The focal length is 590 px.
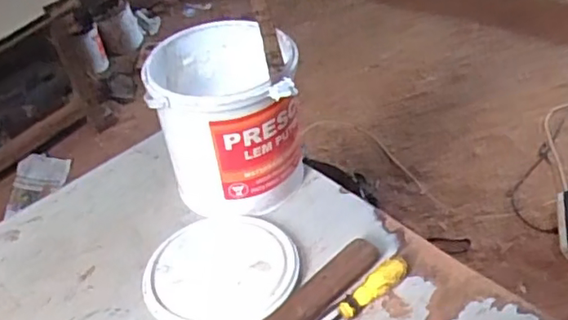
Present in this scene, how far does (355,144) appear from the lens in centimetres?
193.1

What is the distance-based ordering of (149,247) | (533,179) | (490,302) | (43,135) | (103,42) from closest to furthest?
(490,302) < (149,247) < (533,179) < (43,135) < (103,42)

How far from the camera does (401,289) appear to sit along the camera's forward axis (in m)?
0.653

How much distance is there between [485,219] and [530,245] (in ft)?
0.447

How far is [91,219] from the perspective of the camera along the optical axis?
0.767m

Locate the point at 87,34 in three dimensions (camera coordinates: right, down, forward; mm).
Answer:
(-727, -464, 2174)

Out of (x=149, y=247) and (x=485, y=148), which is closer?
(x=149, y=247)

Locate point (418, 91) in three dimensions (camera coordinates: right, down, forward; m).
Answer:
(0.474, -0.241, 2.102)

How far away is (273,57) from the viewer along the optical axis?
26.60 inches

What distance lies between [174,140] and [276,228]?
16.5 centimetres

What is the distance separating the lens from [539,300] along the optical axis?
1427 millimetres

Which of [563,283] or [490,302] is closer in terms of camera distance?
[490,302]

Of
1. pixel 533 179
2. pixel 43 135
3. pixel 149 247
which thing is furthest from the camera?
pixel 43 135

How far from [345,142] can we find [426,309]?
1.350 metres

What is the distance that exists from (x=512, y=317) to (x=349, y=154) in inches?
49.15

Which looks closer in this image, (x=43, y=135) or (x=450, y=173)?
(x=450, y=173)

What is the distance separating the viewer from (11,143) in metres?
1.913

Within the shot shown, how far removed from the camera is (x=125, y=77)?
7.360 ft

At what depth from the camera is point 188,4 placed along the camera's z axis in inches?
102.40

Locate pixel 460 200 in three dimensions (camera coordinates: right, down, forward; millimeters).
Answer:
(505, 116, 1696)

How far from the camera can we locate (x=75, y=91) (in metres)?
2.104

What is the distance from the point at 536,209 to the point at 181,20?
1714mm

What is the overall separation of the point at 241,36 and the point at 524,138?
4.284ft
